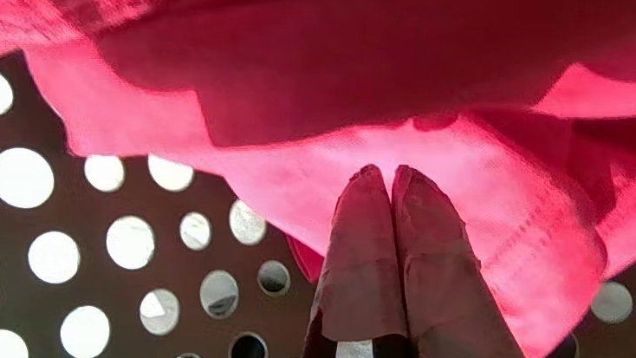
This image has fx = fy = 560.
| camera-to-spot at (140, 302) distance | 18.0 centimeters |
| farther one between the spot at (162, 350) and the spot at (583, 253) | The spot at (162, 350) |
| the spot at (607, 327) camera depth | 18.1 centimeters |
| the spot at (632, 168) distance from lens | 16.4 centimeters |
| the spot at (265, 185) z distance from camera | 17.4 centimeters |
